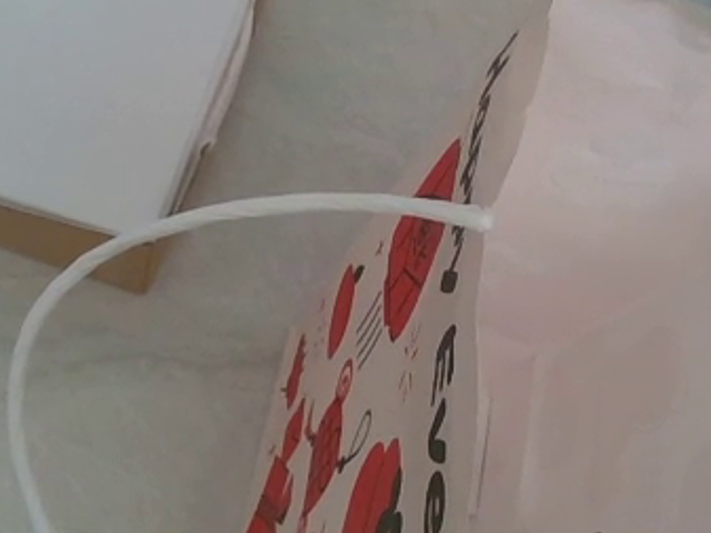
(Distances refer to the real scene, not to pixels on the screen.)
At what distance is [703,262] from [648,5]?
10.2 centimetres

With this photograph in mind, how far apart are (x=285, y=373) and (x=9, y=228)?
13.9cm

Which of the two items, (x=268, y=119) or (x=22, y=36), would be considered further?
(x=268, y=119)

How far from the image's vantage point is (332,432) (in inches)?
10.11

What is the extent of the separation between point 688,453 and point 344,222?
0.23m

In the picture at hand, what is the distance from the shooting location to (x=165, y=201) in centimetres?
36.3

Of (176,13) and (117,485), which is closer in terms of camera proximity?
(117,485)

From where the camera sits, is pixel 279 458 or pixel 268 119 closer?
pixel 279 458

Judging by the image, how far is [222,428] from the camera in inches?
15.28

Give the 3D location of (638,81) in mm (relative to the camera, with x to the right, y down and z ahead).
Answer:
(73, -48, 210)

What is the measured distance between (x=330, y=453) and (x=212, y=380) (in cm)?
15.5

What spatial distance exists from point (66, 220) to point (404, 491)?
0.23 meters

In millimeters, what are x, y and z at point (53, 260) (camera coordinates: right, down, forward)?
(-139, -3, 388)

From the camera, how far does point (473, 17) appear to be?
0.54m

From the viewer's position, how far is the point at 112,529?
0.36 m

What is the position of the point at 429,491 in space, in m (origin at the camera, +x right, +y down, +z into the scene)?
(0.014, 0.042, 0.154)

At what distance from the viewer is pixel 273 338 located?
0.41m

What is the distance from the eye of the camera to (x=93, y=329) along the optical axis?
38.9 cm

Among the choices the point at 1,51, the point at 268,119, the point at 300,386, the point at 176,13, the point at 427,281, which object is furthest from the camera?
the point at 268,119

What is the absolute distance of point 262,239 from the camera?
43.1 centimetres

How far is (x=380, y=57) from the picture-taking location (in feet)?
1.64

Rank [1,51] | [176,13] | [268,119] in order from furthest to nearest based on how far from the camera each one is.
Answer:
1. [268,119]
2. [176,13]
3. [1,51]

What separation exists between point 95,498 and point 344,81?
26.5cm
